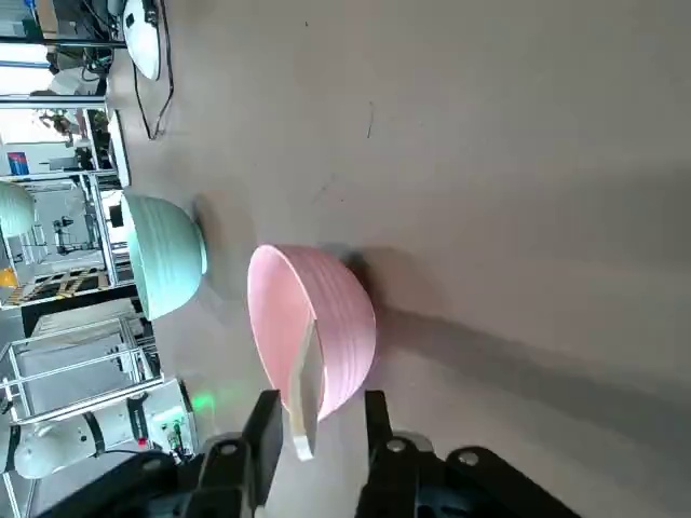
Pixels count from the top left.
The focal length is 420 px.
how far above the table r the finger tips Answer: ~9.0 cm
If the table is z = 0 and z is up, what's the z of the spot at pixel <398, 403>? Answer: ~0.0 cm
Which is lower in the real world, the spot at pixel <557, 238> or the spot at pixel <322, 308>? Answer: The spot at pixel <557, 238>
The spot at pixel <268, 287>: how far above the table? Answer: ~4.4 cm
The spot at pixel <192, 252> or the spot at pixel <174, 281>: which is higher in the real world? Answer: The spot at pixel <174, 281>
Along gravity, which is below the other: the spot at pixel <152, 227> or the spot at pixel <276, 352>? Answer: The spot at pixel <276, 352>
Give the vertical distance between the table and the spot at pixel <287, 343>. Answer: ~3.8 cm
